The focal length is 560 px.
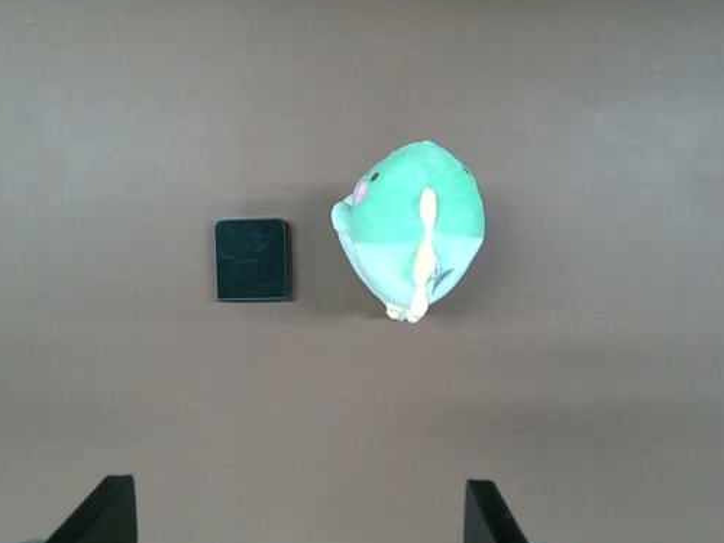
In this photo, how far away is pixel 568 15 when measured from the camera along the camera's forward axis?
22.15 inches

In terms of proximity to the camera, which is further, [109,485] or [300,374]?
[300,374]

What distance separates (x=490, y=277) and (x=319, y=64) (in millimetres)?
276

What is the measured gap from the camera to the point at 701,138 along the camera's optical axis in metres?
0.58

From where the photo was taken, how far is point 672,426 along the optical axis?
60.1 cm

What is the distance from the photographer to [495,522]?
123 mm

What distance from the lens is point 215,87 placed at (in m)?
0.56

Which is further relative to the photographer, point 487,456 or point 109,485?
point 487,456

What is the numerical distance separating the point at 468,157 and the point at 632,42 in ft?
0.64

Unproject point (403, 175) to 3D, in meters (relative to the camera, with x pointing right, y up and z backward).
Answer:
(0.029, 0.069, -0.409)

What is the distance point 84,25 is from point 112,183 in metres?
0.16

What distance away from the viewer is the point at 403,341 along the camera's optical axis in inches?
23.14

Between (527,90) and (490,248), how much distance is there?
16.1 cm

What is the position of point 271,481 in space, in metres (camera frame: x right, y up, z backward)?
(-0.099, -0.228, -0.598)

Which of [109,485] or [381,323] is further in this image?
[381,323]

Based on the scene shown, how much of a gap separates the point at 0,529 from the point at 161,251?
36.5 centimetres

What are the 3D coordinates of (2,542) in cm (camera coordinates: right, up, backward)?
(-40.2, -30.3, -59.7)

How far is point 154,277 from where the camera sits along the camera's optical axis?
576 mm

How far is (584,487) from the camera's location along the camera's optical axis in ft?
1.99

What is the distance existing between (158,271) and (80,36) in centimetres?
24.5

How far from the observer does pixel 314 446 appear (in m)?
0.59
